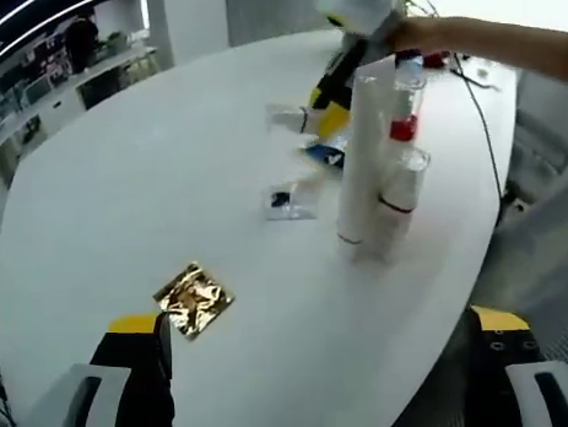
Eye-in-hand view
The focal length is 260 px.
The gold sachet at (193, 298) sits 9 in from the camera.
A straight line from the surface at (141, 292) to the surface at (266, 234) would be 6 in long.
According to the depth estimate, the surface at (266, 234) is 11 in from the camera.
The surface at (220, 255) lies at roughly 11 in from the camera.
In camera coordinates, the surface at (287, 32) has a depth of 95 in.
